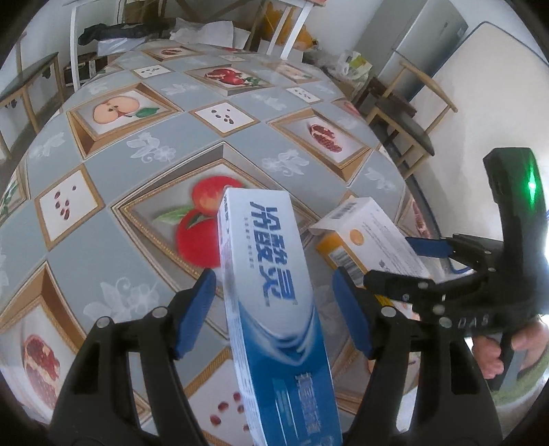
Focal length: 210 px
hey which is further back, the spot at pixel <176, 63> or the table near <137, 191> the spot at pixel <176, 63>
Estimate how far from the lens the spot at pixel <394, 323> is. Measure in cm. 6.6 centimetres
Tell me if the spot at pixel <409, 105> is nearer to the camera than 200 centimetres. yes
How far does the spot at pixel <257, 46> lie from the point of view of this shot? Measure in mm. 1231 millimetres
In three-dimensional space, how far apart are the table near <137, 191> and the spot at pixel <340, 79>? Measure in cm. 163.2 centimetres
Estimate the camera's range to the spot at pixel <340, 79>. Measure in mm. 1274 millimetres
